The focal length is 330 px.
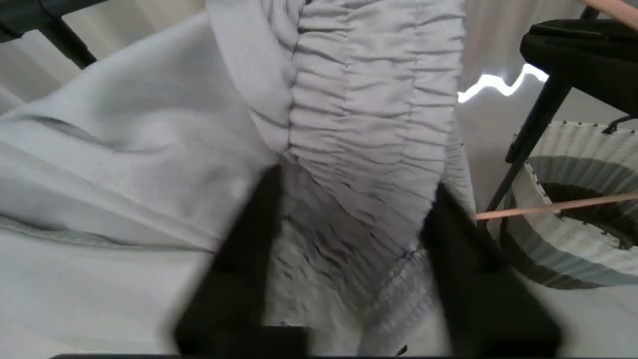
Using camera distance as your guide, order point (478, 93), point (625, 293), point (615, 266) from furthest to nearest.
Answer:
point (478, 93), point (625, 293), point (615, 266)

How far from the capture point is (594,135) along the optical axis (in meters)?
0.873

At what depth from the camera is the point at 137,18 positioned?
0.930m

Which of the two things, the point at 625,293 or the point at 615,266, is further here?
the point at 625,293

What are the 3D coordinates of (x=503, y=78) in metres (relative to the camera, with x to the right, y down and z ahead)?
(0.898, -0.507, 1.542)

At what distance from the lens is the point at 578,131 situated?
0.886 meters

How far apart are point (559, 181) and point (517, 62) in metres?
0.687

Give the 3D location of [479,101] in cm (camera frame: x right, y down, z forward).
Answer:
(76.2, -38.5, 150.7)

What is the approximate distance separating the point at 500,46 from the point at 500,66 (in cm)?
13.8

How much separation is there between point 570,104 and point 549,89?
107.0cm

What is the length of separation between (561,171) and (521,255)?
0.998ft

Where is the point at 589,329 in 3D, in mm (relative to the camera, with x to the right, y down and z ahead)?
(861, 465, 1013)

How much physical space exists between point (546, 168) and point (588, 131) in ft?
0.629

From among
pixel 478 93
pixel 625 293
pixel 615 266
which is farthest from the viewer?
pixel 478 93

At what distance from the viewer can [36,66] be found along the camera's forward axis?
0.988 metres

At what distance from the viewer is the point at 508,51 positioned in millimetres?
1403

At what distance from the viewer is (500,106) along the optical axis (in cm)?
148.2

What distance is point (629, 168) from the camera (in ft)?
3.031

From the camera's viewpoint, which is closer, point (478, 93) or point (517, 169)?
point (517, 169)

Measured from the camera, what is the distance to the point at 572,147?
941mm

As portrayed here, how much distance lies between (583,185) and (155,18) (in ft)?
4.772

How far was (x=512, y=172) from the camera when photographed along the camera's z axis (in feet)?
2.897
